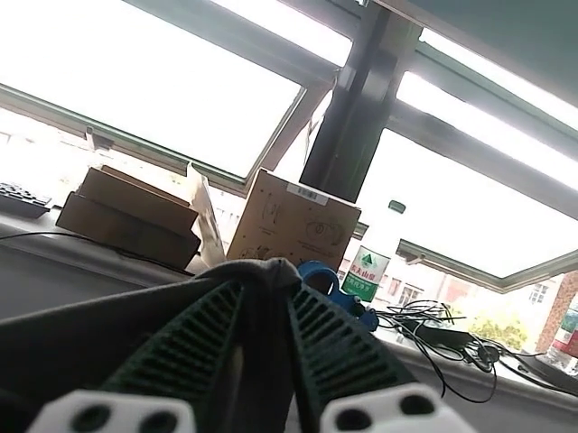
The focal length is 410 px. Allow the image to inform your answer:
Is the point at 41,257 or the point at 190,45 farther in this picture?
the point at 190,45

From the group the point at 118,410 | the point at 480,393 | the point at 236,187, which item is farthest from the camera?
the point at 236,187

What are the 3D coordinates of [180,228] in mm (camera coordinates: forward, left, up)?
(696, 178, -32)

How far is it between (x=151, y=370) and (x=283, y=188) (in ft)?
2.398

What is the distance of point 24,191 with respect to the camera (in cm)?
68.7

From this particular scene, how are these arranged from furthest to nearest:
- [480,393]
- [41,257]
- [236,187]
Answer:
[236,187], [480,393], [41,257]

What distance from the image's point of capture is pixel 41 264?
60.4 centimetres

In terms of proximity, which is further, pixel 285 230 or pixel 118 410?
pixel 285 230

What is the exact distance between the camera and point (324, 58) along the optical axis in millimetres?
811

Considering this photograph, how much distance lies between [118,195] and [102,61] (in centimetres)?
42.7

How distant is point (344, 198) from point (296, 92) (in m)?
0.265

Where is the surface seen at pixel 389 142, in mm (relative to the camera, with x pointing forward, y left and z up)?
(1016, -258, 167)

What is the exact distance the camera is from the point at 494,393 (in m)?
0.789

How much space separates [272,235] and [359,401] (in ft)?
2.451

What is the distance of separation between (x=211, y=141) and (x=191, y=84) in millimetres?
181

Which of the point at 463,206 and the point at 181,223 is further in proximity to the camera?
the point at 463,206

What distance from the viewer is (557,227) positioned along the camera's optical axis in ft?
4.024

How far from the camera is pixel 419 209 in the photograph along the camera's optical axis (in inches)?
46.17

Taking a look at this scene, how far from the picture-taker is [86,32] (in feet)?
2.826

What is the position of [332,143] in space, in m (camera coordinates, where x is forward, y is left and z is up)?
(0.859, -0.100, 0.138)

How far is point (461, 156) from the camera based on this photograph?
936mm

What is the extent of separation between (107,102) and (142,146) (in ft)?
0.429

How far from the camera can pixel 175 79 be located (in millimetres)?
937
